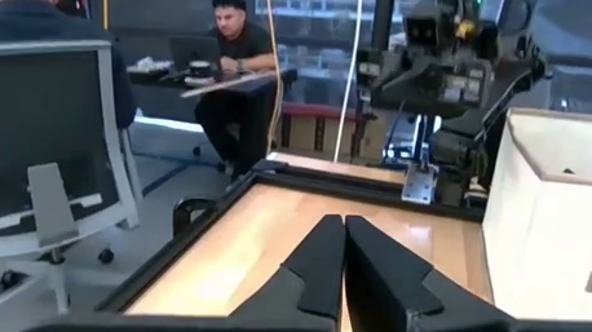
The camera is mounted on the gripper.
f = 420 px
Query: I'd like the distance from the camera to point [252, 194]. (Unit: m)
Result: approximately 0.79 metres
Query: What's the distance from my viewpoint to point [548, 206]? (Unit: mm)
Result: approximately 408 millimetres
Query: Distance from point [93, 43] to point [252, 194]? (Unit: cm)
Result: approximately 66 centimetres
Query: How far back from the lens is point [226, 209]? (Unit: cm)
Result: approximately 72 centimetres
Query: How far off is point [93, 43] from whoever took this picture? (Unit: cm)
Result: approximately 109 centimetres
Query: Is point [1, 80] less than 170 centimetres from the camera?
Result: yes
